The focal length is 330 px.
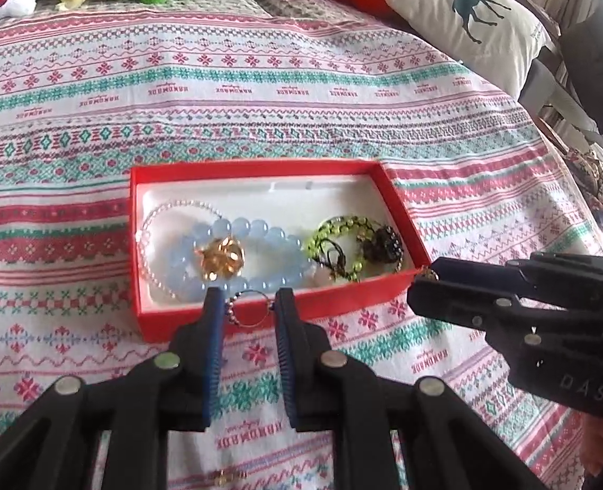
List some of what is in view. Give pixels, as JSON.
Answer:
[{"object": "red box", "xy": [177, 318]}, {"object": "blue bead bracelet", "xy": [262, 234]}, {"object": "green bead bracelet", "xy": [336, 228]}, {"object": "thin metal ring", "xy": [254, 295]}]

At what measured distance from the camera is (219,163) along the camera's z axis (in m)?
0.191

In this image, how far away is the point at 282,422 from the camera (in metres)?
0.173

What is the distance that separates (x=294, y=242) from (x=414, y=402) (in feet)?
0.438

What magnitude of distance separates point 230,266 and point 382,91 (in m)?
0.349

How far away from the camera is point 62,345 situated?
0.481 feet

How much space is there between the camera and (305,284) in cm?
18.2

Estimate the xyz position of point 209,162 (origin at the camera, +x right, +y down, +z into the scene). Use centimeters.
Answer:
(-5.5, -5.0, 18.8)

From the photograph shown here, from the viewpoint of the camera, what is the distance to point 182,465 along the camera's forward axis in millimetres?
141

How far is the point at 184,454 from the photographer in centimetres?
14.5

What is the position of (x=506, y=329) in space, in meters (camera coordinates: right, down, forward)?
(0.079, 0.033, 0.104)

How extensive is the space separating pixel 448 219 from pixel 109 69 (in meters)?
0.387

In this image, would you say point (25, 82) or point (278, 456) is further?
point (25, 82)

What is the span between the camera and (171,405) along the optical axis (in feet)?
0.217

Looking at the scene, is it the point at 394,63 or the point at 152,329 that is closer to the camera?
the point at 152,329

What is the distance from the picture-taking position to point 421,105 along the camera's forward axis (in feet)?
1.342

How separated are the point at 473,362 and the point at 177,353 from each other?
0.250m

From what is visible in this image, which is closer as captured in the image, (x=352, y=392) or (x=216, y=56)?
(x=352, y=392)
